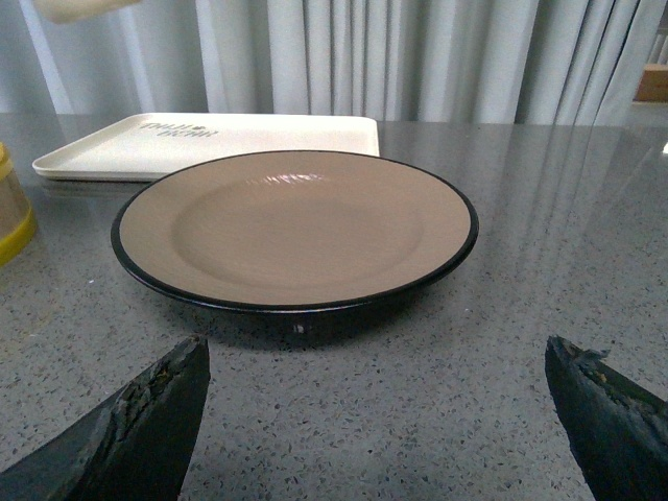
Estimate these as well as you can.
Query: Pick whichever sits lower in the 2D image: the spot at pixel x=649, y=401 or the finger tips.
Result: In the 2D image, the spot at pixel x=649, y=401 appears lower than the finger tips.
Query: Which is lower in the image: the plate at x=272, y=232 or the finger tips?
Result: The finger tips are lower in the image.
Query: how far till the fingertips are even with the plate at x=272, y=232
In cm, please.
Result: It's 19.8 centimeters.
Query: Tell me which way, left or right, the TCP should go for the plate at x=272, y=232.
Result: Looks like left.
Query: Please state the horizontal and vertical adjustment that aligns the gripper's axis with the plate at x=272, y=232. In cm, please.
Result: You'd move 5.4 centimeters left and 6.9 centimeters down.
